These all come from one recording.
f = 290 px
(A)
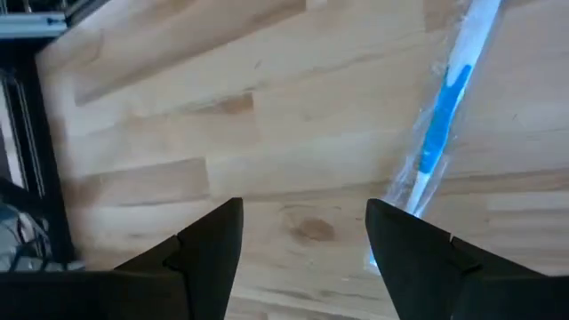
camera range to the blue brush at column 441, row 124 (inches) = 6.3
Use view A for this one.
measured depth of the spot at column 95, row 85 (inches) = 13.8
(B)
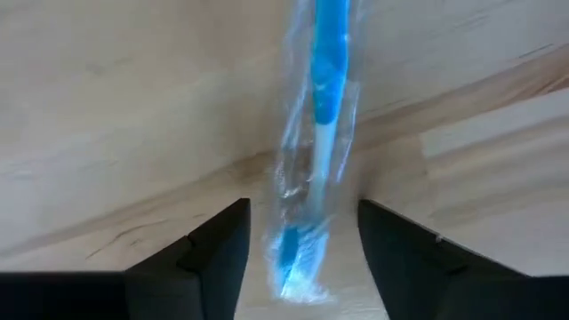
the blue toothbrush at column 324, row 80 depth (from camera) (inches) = 3.8
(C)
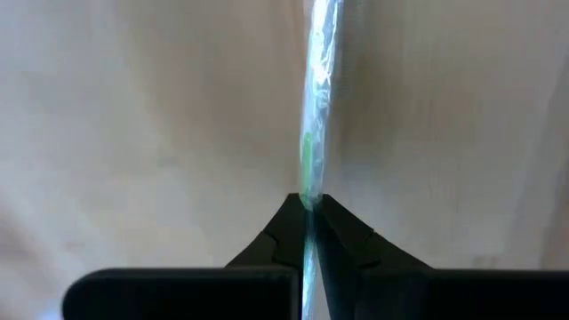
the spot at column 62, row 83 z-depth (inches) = 3.9
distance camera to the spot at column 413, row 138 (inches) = 4.0
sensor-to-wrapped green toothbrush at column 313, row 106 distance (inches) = 3.9
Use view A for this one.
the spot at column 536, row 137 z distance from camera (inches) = 5.6
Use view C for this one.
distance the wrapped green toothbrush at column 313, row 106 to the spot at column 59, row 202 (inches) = 4.7
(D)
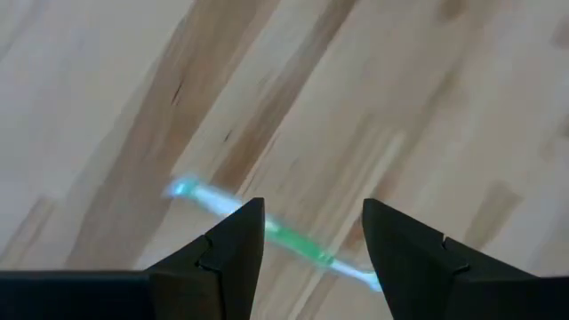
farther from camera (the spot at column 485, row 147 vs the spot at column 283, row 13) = spot at column 485, row 147
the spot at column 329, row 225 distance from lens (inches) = 8.6
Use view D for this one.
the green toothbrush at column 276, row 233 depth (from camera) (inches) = 8.1
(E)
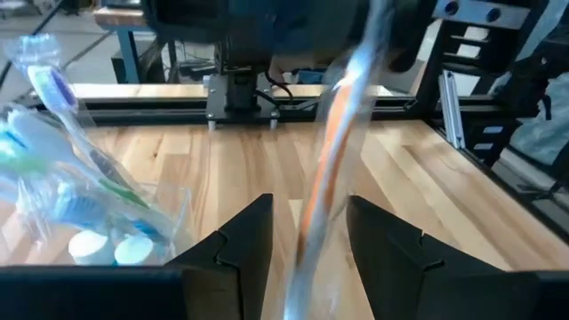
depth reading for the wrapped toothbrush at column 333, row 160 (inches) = 3.3
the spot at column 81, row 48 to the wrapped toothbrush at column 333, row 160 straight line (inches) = 163.1
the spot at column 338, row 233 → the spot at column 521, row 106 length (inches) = 22.4
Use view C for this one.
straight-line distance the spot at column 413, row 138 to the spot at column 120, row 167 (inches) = 4.5
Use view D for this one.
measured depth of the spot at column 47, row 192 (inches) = 6.7
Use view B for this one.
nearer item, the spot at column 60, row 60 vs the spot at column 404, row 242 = spot at column 404, row 242
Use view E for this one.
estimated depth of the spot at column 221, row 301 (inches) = 1.8
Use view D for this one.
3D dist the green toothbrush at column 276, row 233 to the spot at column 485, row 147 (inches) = 7.8
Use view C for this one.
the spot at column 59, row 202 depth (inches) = 5.0
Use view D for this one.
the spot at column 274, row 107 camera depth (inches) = 7.9
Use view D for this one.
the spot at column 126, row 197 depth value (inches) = 7.1
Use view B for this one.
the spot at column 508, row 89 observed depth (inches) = 3.6
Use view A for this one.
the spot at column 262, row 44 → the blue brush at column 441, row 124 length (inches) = 5.5
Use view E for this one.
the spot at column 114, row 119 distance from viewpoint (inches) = 18.8
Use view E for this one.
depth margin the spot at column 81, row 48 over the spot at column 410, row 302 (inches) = 125.0
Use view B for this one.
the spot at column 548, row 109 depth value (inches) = 3.6
